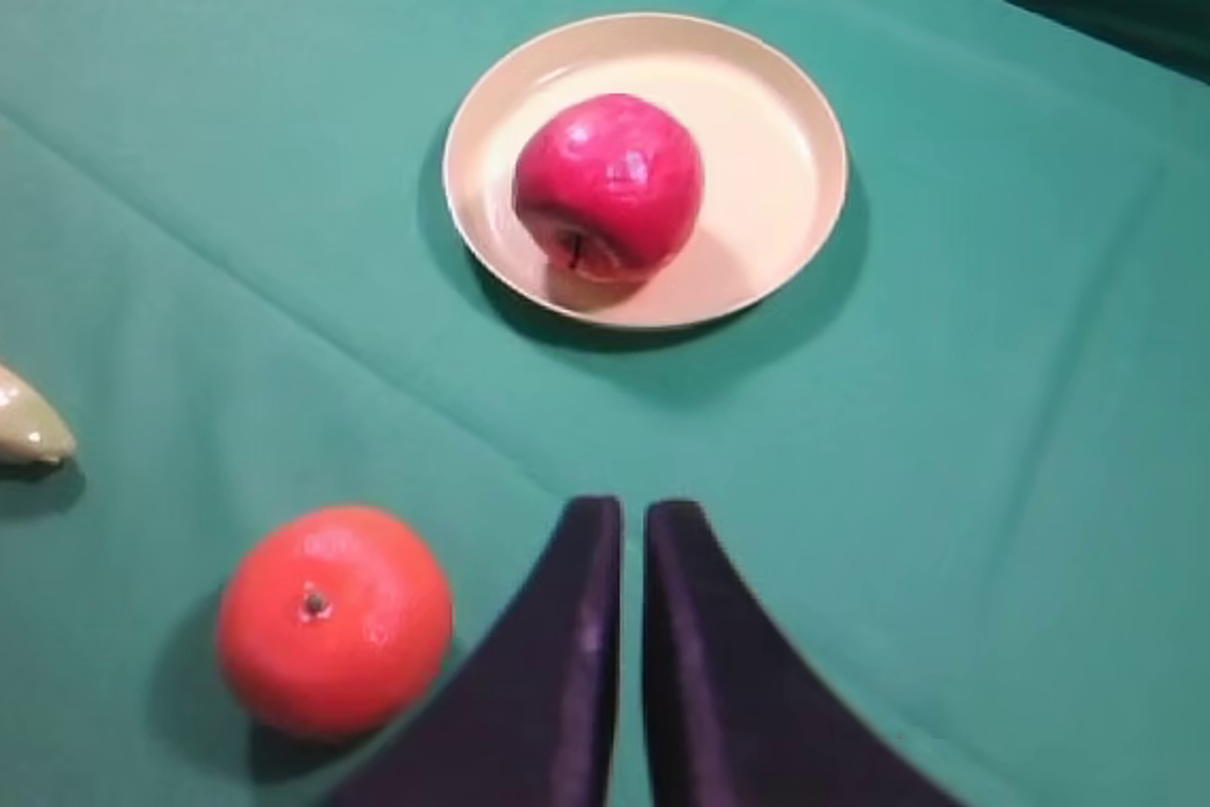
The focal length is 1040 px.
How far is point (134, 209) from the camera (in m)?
0.50
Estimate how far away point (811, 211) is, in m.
0.49
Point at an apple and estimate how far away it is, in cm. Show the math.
Pixel: (610, 175)
Endpoints: (546, 254), (678, 122)
Size in pixels = √((678 - 546)² + (254 - 122)²) = 187 px
Actual size ≈ 7.8 cm
Distance from the camera = focal length × actual size / size in pixels = 1040 × 7.8 / 187 = 43.4 cm
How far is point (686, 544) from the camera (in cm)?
10.4
